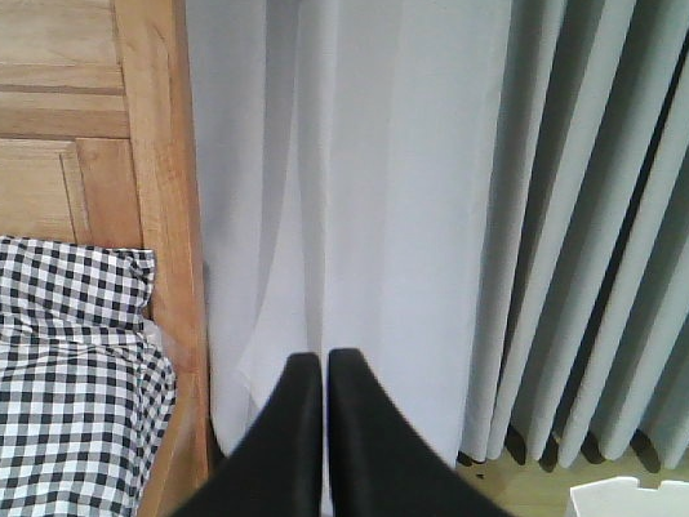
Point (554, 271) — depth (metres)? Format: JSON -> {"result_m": 1.134}
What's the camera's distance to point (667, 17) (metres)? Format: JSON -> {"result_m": 0.870}
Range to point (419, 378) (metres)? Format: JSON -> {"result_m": 1.004}
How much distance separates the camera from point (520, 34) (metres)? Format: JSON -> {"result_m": 0.879}
